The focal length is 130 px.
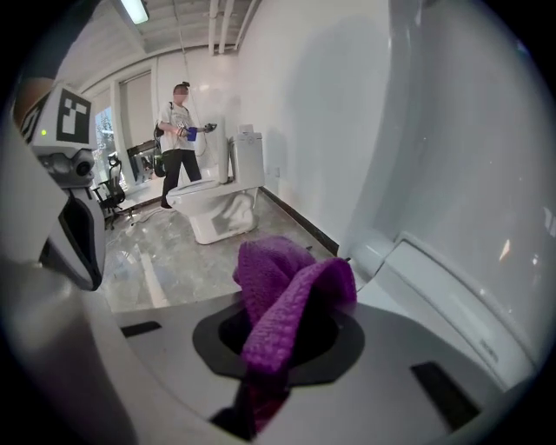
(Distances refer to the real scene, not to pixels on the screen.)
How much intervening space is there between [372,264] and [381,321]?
85 mm

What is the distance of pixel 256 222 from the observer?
113.8 cm

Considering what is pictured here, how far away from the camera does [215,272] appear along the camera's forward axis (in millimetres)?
701

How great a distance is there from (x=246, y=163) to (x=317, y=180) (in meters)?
0.443

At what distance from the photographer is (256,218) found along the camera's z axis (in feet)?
4.043

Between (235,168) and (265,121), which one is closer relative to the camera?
(235,168)

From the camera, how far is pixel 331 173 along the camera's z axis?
25.47 inches

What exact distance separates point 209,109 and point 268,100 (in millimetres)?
1662

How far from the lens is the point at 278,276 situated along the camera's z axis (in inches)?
3.38

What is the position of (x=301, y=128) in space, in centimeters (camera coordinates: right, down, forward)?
(13.5, -62.1, 74.8)

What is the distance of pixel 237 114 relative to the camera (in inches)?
76.19

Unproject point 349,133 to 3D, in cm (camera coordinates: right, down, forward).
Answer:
(30.1, -38.9, 46.8)

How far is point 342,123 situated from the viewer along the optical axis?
1.572ft

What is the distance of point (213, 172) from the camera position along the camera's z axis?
169.5 centimetres

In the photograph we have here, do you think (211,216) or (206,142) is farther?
(206,142)

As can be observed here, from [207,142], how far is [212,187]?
191.7 cm

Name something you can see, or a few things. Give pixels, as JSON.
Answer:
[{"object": "cloth", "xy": [282, 305]}, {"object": "person", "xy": [178, 149]}]

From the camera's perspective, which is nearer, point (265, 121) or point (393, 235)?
point (393, 235)
